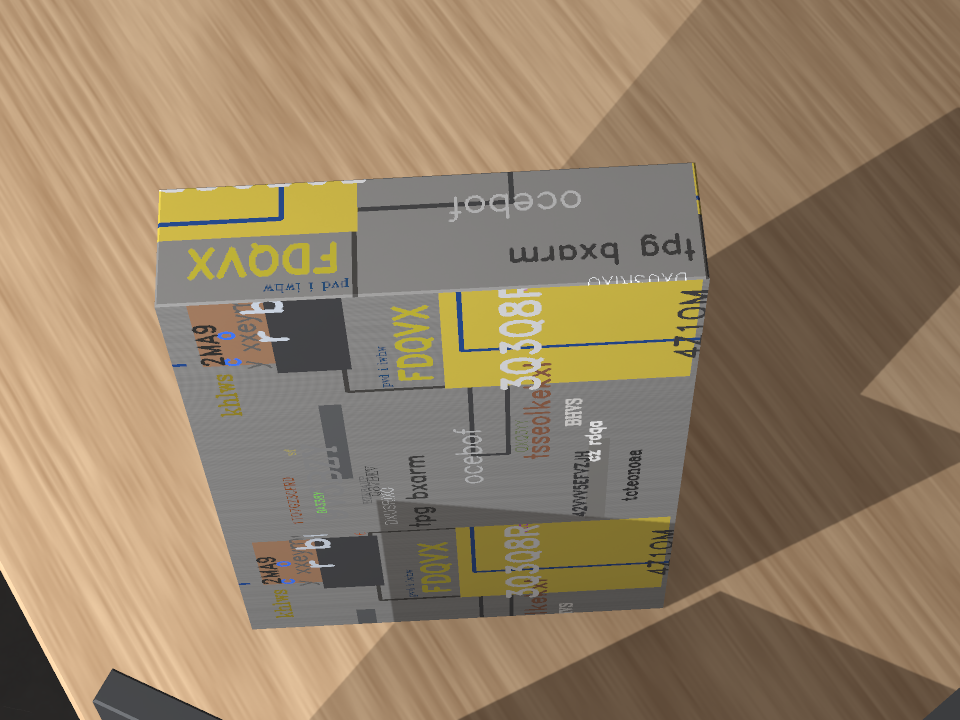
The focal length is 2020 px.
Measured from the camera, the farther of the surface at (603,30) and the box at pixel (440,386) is the surface at (603,30).
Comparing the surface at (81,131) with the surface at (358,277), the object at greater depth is the surface at (81,131).
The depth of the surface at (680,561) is 980 millimetres.
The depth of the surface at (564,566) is 920 millimetres.
